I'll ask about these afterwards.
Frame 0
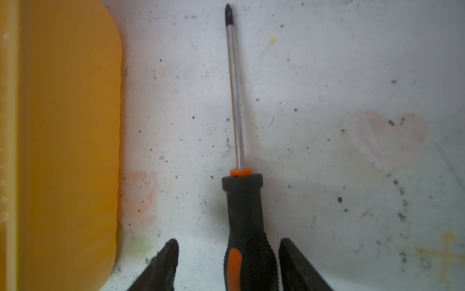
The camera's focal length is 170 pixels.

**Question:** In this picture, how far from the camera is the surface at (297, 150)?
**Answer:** 0.107 meters

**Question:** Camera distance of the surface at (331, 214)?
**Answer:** 0.102 meters

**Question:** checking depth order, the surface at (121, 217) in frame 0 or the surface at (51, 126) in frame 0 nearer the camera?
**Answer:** The surface at (51, 126) in frame 0

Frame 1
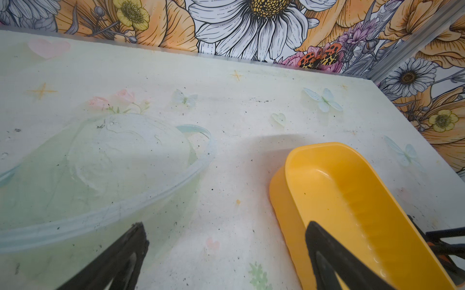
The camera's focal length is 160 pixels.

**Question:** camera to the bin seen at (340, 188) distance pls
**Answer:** 0.291 meters

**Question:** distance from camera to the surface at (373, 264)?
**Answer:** 0.240 meters

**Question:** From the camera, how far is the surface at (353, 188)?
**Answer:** 0.274 meters

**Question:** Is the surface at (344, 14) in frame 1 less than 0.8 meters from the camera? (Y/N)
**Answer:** Y

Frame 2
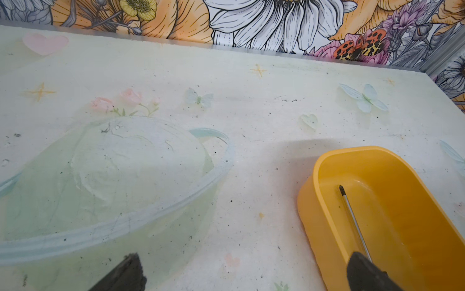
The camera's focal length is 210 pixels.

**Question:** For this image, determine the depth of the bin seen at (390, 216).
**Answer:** 0.288 meters

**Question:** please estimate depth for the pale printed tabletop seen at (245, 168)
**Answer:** 0.289 meters

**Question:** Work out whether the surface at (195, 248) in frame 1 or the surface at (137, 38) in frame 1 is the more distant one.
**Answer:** The surface at (137, 38) in frame 1

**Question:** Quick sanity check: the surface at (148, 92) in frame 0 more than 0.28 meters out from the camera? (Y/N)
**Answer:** N

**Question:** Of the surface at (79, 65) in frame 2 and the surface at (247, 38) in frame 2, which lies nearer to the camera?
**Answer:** The surface at (79, 65) in frame 2

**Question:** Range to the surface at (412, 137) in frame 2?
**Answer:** 0.421 meters

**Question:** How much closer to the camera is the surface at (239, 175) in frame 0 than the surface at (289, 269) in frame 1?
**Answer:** 0.109 meters

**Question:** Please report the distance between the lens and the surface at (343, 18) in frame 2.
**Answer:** 0.469 meters

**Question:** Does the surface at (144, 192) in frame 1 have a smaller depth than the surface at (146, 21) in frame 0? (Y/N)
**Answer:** N

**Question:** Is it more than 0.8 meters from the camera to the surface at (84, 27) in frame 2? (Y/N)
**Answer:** N

